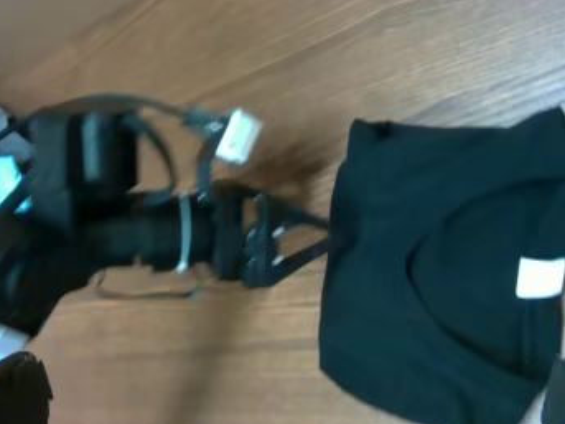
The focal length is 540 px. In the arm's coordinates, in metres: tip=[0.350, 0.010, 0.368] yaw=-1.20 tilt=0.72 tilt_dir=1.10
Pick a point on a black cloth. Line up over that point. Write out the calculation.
Black cloth: pixel (460, 198)
Where the gripper would land: (541, 266)
Offset right in the image ≈ -0.062 m
Offset up in the image ≈ 0.055 m
Image right, in the arm's axes = (cos(yaw), sin(yaw)) = (cos(-1.20), sin(-1.20)) = (0.362, -0.932)
Image up, in the arm's axes = (-sin(yaw), cos(yaw)) = (0.932, 0.362)
Move = offset right × image right + offset up × image up = -0.062 × (0.362, -0.932) + 0.055 × (0.932, 0.362) = (0.029, 0.078) m
Goal = tip + move = (0.350, 0.010) + (0.029, 0.078) = (0.379, 0.088) m
Length of the move = √(0.029² + 0.078²) = 0.083 m
Already lined up (within 0.02 m)? 0.083 ≥ 0.02, so no
